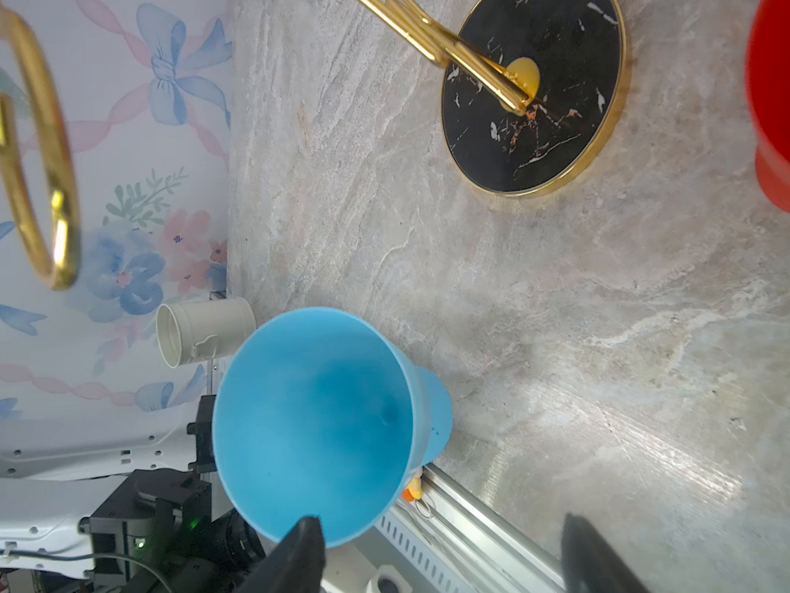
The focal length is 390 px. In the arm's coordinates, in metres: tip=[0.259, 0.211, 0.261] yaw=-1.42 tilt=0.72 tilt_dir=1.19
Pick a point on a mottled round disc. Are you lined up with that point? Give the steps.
Mottled round disc: at (545, 16)
Going straight down, the gripper lands at: (635, 352)
Gap right in the image ≈ -0.069 m
Gap up in the image ≈ 0.231 m
Image right, in the arm's axes = (cos(yaw), sin(yaw)) = (cos(-1.42), sin(-1.42)) = (0.150, -0.989)
Image up, in the arm's axes = (-sin(yaw), cos(yaw)) = (0.989, 0.150)
Move = gap right × image right + gap up × image up = -0.069 × (0.150, -0.989) + 0.231 × (0.989, 0.150) = (0.218, 0.103) m
Goal = tip + move = (0.259, 0.211) + (0.218, 0.103) = (0.477, 0.314) m
Distance to move = √(0.218² + 0.103²) = 0.241 m
Lined up (within 0.02 m)? 0.241 ≥ 0.02, so no
